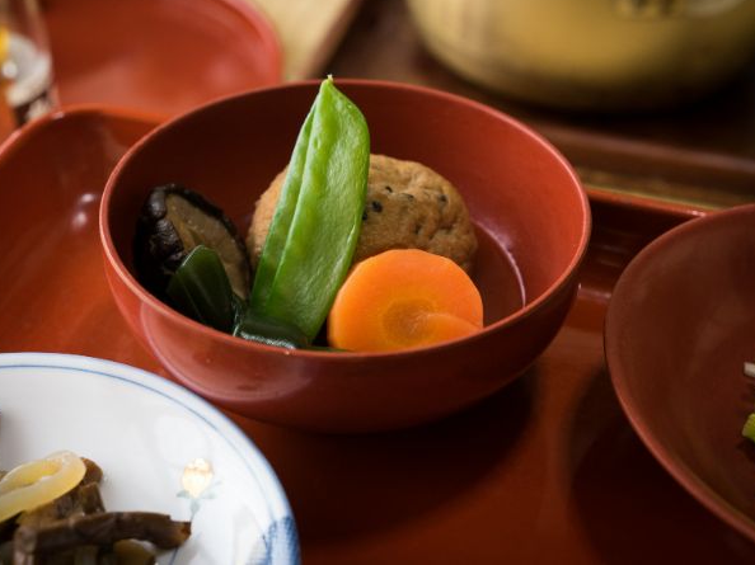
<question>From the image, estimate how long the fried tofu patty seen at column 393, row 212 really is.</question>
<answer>2.2 inches</answer>
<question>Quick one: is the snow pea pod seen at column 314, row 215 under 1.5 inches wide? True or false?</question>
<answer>true</answer>
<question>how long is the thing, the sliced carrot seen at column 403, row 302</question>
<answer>1.4 inches</answer>
